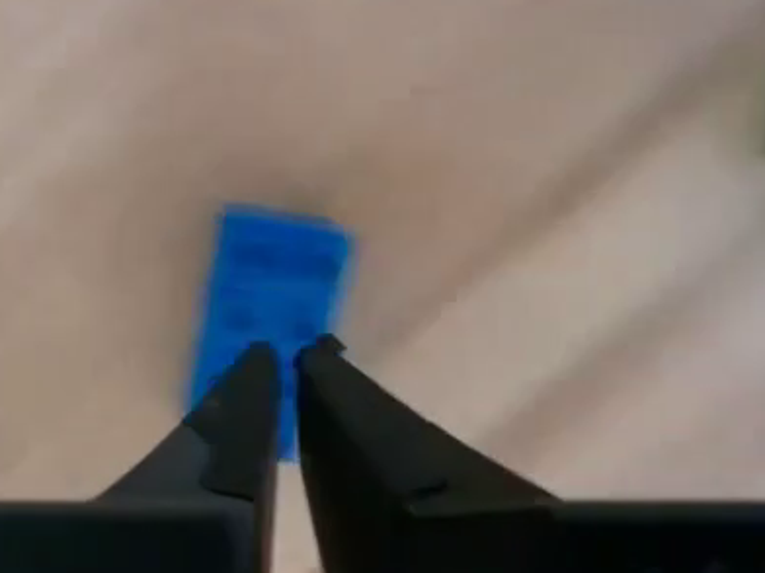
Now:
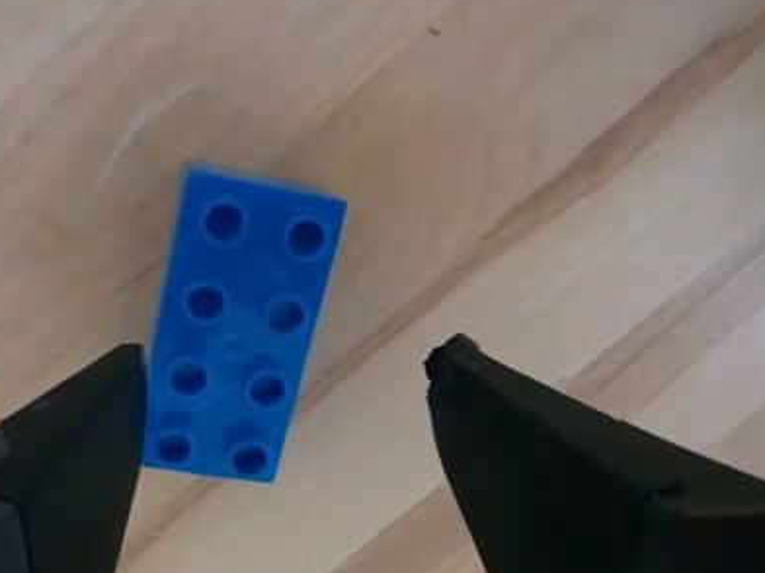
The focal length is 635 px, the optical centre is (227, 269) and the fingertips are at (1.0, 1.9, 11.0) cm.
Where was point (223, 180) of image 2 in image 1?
[252, 219]
